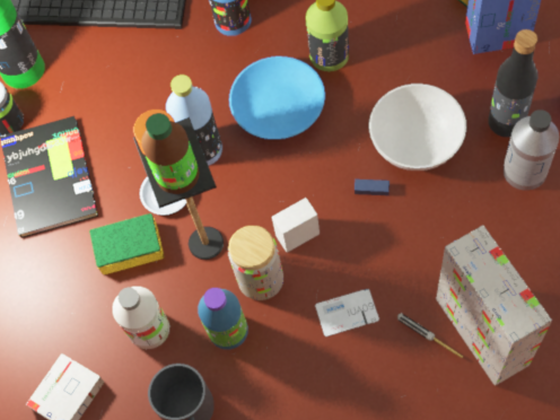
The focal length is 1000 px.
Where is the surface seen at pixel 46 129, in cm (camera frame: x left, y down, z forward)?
(38.8, -13.4, 169.0)

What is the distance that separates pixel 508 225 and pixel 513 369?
24.8 centimetres

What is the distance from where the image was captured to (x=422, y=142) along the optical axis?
163.1cm

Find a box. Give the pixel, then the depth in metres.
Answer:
(490, 305), 1.294 metres

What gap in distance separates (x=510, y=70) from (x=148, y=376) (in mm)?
705

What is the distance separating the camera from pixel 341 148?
164.4 cm

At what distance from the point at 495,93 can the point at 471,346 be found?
394 millimetres

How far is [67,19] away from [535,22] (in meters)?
0.81

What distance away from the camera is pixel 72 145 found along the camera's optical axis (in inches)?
65.85

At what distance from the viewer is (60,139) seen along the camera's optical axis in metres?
1.68

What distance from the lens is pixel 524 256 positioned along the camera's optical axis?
1.54 meters

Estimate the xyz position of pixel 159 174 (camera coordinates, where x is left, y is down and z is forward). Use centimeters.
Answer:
(15.1, -4.5, 127.4)

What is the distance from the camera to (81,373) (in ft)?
4.88

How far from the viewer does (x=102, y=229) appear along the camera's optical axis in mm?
1577

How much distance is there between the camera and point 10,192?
64.79 inches
